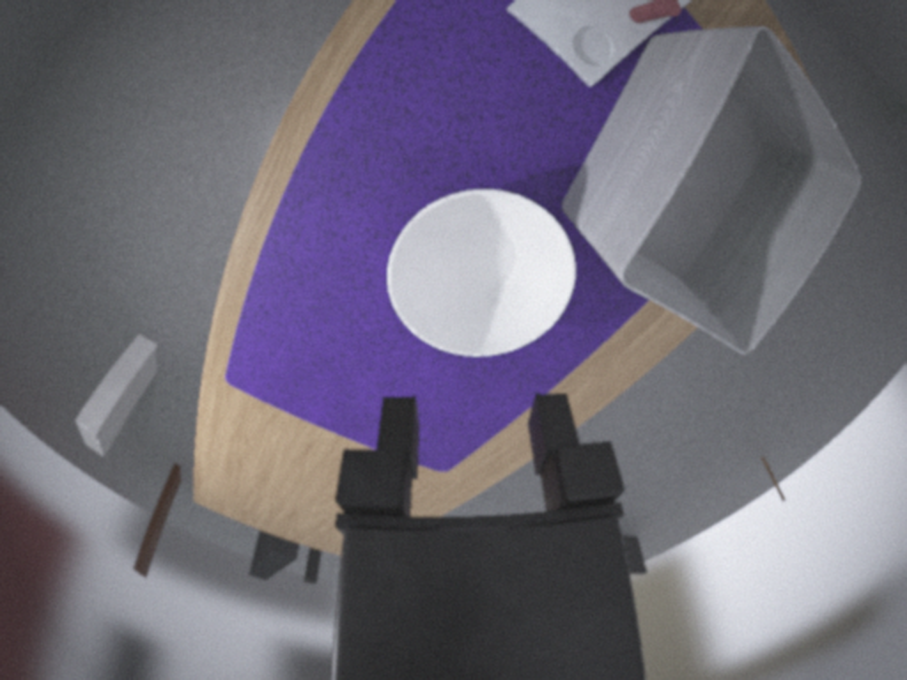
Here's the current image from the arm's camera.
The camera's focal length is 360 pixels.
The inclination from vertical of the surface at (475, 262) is 90°.
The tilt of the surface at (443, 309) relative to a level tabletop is 39°.
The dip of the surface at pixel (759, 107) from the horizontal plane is 90°.
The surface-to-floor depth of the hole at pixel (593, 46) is 0.4 centimetres.
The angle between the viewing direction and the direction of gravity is 39°.
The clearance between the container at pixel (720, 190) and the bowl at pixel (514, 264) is 1.3 centimetres.
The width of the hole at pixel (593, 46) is 3.7 centimetres.
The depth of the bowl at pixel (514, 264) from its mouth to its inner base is 4.8 centimetres.
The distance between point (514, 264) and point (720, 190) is 24.6 centimetres.
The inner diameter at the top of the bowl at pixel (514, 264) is 15.8 centimetres.
